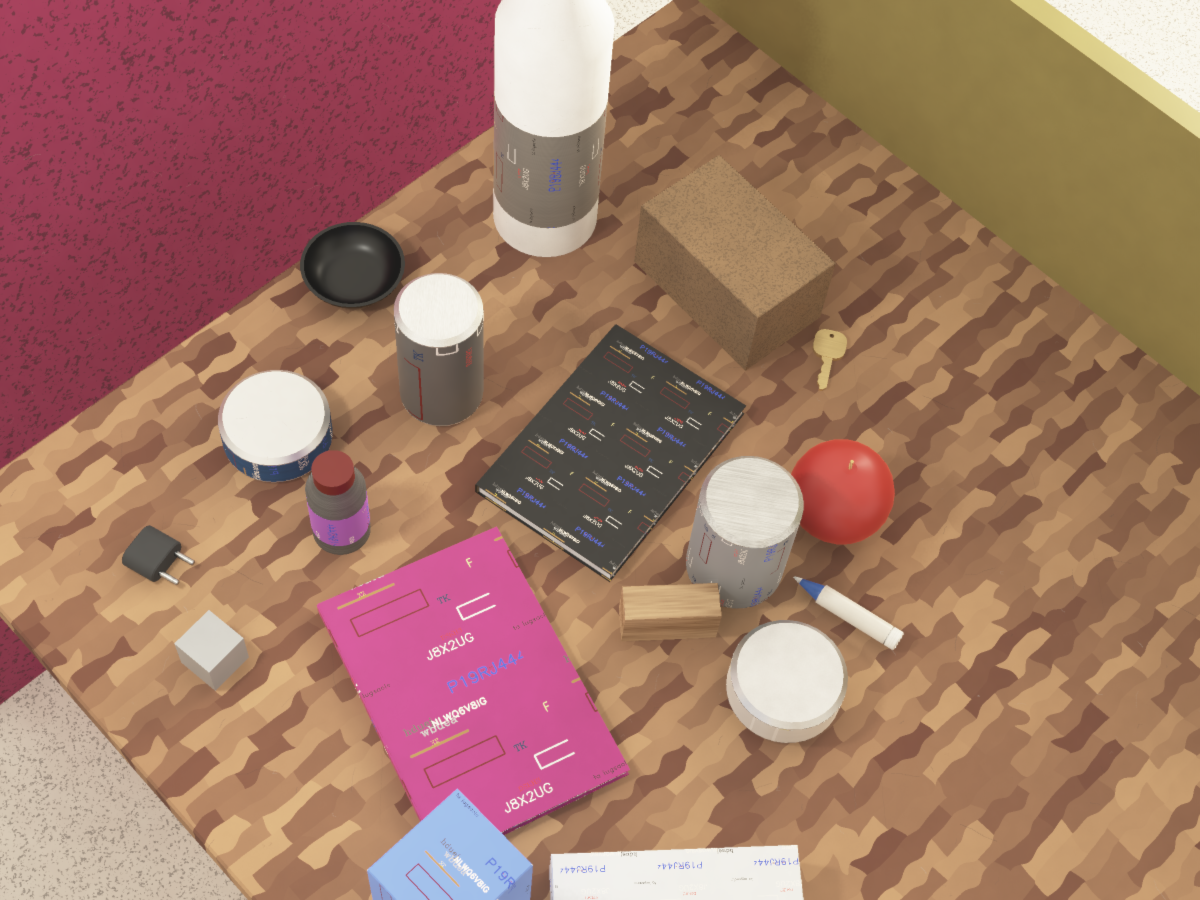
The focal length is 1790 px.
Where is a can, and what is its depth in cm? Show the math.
Position in the image: (275, 425)
Edges: (262, 372), (289, 480)
Size in pixels = √((289 − 262)² + (480 − 372)²) = 111 px
True size ≈ 8.8 cm
Distance = focal length × true size / size in pixels = 1790 × 8.8 / 111 = 141.9 cm
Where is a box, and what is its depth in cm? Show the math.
Position in the image: (732, 261)
Edges: (663, 191), (802, 329)
Size in pixels = √((802 − 663)² + (329 − 191)²) = 196 px
True size ≈ 15.9 cm
Distance = focal length × true size / size in pixels = 1790 × 15.9 / 196 = 145.2 cm
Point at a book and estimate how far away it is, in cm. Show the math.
Position in the image: (472, 686)
Edges: (412, 563), (536, 819)
Size in pixels = √((536 − 412)² + (819 − 563)²) = 284 px
True size ≈ 21.6 cm
Distance = focal length × true size / size in pixels = 1790 × 21.6 / 284 = 136.1 cm
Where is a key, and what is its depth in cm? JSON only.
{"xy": [828, 352], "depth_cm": 146.3}
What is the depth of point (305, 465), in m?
1.369
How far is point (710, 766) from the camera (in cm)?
128.5
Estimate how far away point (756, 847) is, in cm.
122.1
